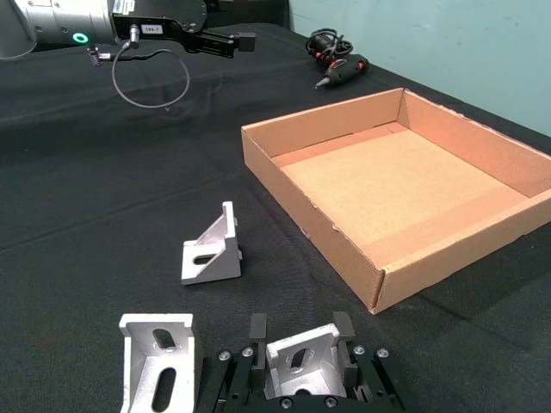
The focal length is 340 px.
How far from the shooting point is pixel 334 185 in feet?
1.021

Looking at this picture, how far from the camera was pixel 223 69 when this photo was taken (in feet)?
1.858

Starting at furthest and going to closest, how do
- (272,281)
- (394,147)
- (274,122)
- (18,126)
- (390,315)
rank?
(18,126) > (394,147) > (274,122) > (272,281) > (390,315)

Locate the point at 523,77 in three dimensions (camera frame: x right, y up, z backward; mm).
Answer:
(468, 243, -631)

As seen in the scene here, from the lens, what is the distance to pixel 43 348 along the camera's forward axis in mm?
197

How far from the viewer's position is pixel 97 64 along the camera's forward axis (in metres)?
0.406

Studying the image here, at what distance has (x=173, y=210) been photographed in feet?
0.951

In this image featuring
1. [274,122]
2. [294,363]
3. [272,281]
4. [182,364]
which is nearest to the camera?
[294,363]

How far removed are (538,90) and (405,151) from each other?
460mm

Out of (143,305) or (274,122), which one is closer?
(143,305)

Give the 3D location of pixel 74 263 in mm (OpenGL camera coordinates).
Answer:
(-146, -41, -246)

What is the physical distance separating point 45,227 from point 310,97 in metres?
0.354

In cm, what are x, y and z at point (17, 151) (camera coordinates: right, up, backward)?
(-28.6, 6.3, -37.3)

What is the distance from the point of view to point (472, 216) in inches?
10.95

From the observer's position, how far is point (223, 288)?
0.227 m

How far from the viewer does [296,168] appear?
33.4cm

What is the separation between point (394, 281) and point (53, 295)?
0.219m

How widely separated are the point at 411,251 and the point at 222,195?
163mm

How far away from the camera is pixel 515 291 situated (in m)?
0.222

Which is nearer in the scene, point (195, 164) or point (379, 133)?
point (195, 164)

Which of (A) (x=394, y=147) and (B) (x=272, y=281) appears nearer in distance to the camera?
(B) (x=272, y=281)

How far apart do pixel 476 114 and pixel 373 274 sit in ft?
1.141

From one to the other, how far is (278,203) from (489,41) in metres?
0.648
